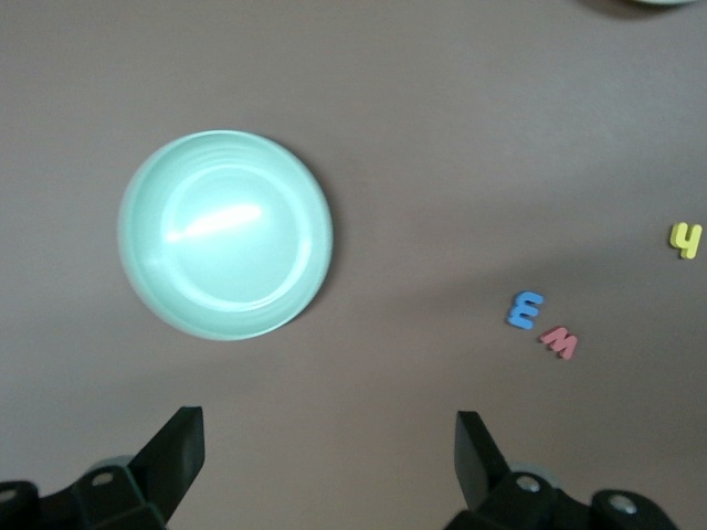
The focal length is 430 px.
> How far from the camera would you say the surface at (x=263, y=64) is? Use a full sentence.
The camera's distance to the surface at (x=263, y=64) comes out to 40.9 cm.
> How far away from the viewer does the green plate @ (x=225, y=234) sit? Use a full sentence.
Looking through the camera, the green plate @ (x=225, y=234) is about 42.5 cm away.
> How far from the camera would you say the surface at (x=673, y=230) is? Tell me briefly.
The surface at (x=673, y=230) sits 42.5 cm from the camera.
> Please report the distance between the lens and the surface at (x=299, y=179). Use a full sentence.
The surface at (x=299, y=179) has a depth from the camera of 40.3 cm.
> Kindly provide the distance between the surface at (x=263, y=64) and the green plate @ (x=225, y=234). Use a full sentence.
The Euclidean distance from the surface at (x=263, y=64) to the green plate @ (x=225, y=234) measures 16.8 cm.
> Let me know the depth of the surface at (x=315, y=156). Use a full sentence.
The surface at (x=315, y=156) has a depth from the camera of 42.0 cm.
